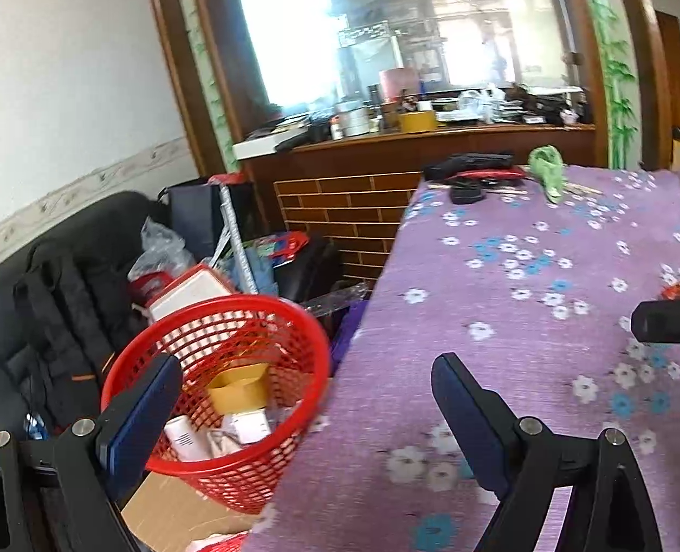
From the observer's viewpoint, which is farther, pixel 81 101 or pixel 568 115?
pixel 81 101

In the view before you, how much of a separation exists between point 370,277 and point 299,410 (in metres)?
0.98

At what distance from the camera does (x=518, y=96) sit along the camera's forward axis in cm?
76.1

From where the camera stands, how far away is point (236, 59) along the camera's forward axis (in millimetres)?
1046

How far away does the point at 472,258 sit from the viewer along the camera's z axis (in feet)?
1.29

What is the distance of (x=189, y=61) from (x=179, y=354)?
4.424 ft

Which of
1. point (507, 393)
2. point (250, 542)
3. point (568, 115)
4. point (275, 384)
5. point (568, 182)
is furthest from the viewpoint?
point (568, 115)

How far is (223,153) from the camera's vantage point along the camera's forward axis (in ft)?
4.44

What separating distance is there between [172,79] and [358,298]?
3.819ft

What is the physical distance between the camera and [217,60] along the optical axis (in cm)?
97.4

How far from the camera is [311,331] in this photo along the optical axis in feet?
0.92

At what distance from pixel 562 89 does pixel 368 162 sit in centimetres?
66.4

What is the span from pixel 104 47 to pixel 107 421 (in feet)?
5.47

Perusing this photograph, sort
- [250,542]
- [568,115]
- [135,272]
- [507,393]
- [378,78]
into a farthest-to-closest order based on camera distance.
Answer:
[378,78] → [135,272] → [568,115] → [507,393] → [250,542]

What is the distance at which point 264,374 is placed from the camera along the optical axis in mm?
334

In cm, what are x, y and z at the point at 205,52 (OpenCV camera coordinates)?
(-54.2, -93.3, 107.3)

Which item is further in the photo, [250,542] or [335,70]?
[335,70]

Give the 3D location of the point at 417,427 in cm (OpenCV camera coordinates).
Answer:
(5.6, 10.6, 21.2)

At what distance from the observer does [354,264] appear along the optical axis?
46.23 inches

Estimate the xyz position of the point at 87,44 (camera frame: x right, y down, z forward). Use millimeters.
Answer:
(-1058, -1000, 846)

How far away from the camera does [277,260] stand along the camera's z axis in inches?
39.42

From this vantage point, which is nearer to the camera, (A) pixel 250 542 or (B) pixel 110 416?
(B) pixel 110 416

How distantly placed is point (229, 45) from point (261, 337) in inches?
47.28
